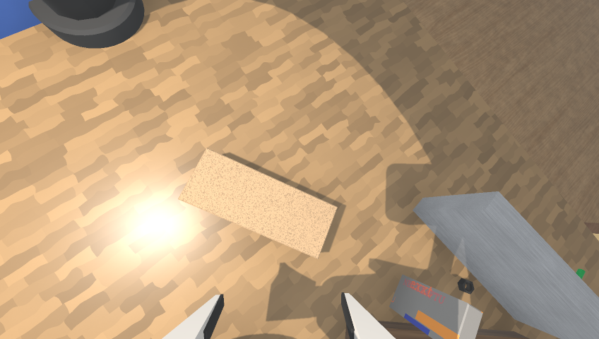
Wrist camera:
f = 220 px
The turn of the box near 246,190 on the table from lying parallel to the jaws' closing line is 24 deg.
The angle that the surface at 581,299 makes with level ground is 0 deg.
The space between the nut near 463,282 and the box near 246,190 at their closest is 16.4 cm.
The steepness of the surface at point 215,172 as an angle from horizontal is 0 deg.
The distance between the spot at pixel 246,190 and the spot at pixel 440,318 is 18.3 cm.
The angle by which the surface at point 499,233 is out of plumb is 0 deg.
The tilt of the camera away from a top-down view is 15 deg.
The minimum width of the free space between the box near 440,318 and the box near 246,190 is 9.7 cm.
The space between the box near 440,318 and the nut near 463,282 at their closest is 5.4 cm.
